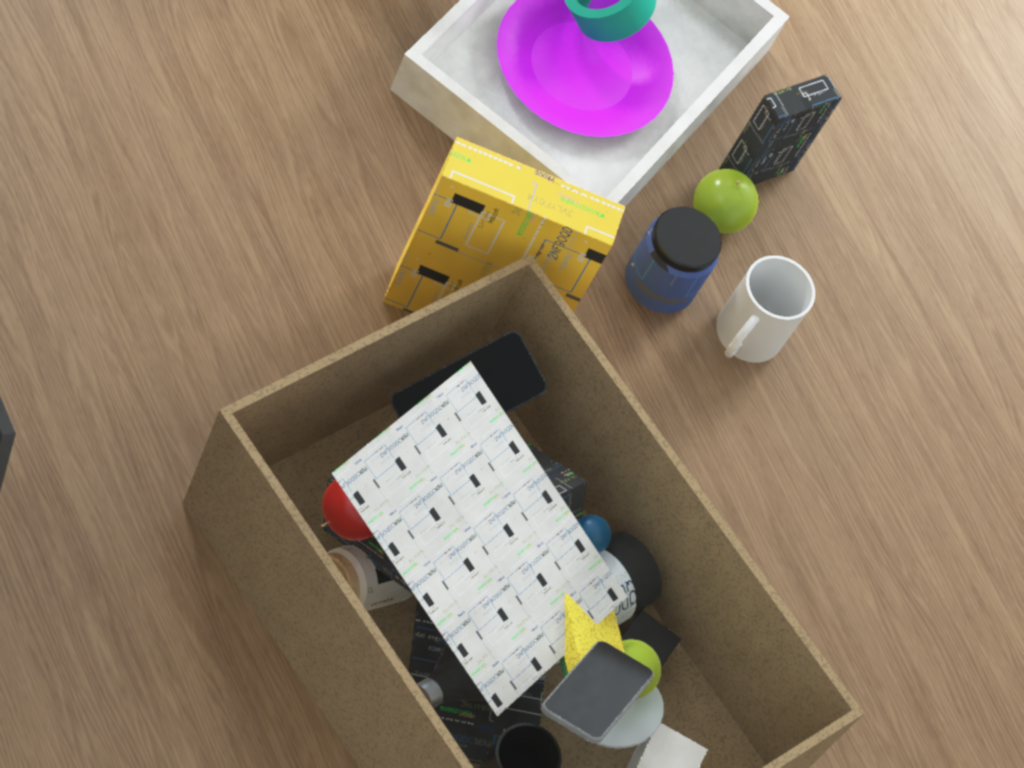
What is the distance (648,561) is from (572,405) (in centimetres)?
18.8

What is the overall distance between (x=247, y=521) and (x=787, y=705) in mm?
597

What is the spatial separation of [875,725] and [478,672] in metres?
0.531

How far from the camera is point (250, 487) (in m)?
2.900

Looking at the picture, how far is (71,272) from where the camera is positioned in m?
3.160

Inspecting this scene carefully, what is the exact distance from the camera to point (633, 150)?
3437mm

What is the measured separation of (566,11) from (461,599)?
36.10 inches

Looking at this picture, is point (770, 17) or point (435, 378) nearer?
point (435, 378)

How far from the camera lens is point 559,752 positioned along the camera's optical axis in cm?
295.1

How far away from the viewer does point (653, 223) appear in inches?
129.39

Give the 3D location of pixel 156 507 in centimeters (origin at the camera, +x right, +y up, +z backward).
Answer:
(-37.8, -13.1, -305.6)

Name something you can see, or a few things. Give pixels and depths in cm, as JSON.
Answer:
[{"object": "box", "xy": [782, 129], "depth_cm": 334.6}, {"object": "phone", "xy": [597, 692], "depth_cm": 287.5}]

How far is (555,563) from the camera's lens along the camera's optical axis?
2.951 m

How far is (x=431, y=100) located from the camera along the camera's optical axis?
3.353 metres

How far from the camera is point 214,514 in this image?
3008 millimetres

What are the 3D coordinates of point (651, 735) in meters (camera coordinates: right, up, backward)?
(0.145, -0.366, -2.994)

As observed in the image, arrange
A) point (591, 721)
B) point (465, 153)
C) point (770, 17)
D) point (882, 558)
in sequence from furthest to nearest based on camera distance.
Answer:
1. point (770, 17)
2. point (882, 558)
3. point (465, 153)
4. point (591, 721)
